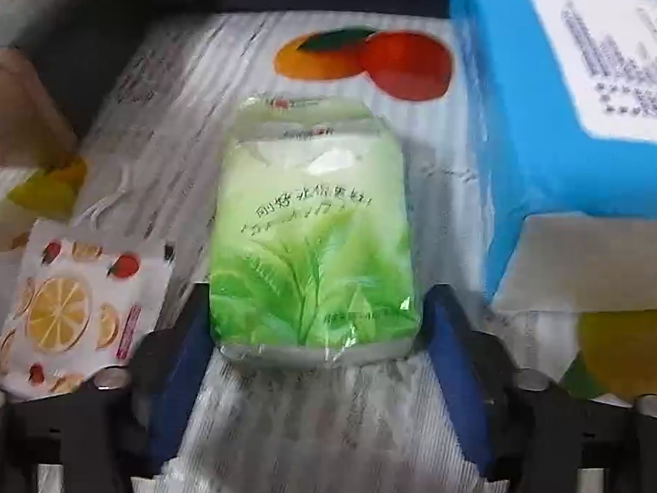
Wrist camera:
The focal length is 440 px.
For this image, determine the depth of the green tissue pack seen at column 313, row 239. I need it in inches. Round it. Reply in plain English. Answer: The green tissue pack seen at column 313, row 239 is at a depth of 5 inches.
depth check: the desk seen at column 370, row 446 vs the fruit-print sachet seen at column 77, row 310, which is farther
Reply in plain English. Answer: Of the desk seen at column 370, row 446 and the fruit-print sachet seen at column 77, row 310, the more remote from the camera is the fruit-print sachet.
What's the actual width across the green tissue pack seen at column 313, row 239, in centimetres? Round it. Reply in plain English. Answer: The width across the green tissue pack seen at column 313, row 239 works out to 5 centimetres.
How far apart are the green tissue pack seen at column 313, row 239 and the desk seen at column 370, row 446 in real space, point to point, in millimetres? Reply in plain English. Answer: The green tissue pack seen at column 313, row 239 and the desk seen at column 370, row 446 are 58 millimetres apart.
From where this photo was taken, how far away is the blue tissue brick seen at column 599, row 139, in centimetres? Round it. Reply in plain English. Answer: The blue tissue brick seen at column 599, row 139 is at a depth of 8 centimetres.
